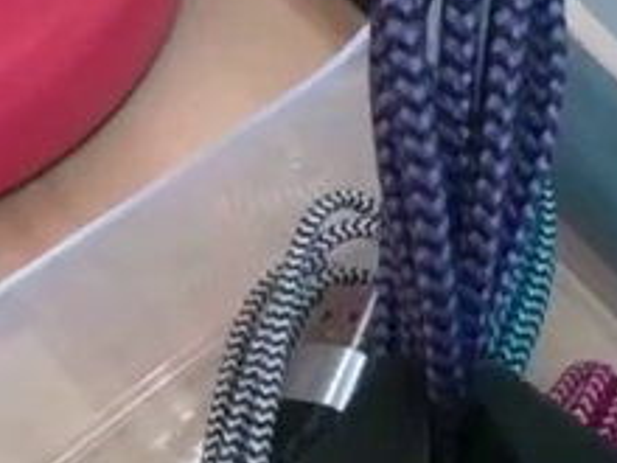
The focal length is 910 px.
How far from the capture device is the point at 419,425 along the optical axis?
8.8 centimetres

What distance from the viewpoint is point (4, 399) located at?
0.518 feet

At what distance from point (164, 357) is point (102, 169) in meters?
0.041

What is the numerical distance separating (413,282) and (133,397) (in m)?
0.079

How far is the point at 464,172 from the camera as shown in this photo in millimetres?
98

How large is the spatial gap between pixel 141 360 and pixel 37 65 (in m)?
0.055

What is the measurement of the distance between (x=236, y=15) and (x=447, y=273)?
0.394 feet

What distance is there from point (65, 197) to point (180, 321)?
0.035m

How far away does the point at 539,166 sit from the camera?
0.335ft

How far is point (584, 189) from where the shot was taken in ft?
0.554

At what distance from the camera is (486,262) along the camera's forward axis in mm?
98

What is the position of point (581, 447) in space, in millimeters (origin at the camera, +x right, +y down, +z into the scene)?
(24, 19, 80)

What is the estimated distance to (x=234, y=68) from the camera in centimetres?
19.4

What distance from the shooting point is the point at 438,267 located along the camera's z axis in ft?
0.312

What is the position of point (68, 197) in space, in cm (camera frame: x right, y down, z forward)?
(-4.6, -0.6, 17.9)

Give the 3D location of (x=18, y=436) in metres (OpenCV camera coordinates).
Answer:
(-0.048, 0.034, 0.156)

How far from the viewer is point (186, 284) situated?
17.0 centimetres
